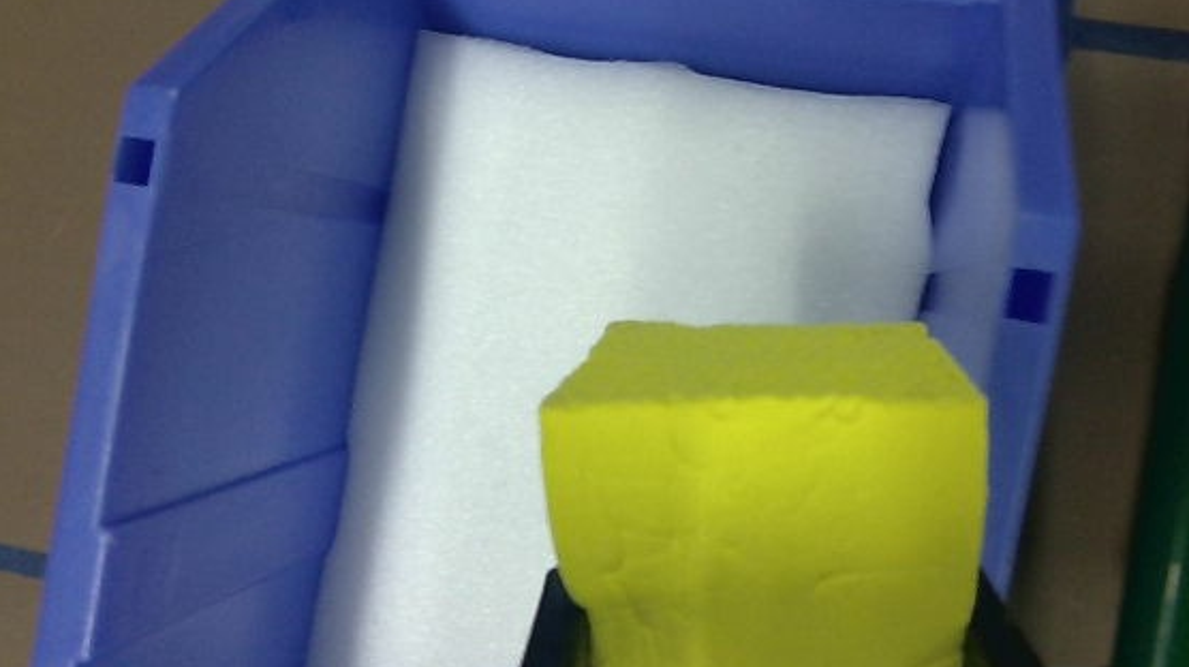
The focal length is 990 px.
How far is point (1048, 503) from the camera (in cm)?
32.0
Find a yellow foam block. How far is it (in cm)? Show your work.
Location: (766, 492)
Endpoints: (557, 549), (978, 549)
Apparent span = 978 - 557 = 421 px
Real span ≈ 5.7 cm
Distance = focal length × real span / apparent span = 990 × 5.7 / 421 = 13.4 cm
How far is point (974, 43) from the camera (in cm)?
29.0
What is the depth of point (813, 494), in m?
0.14
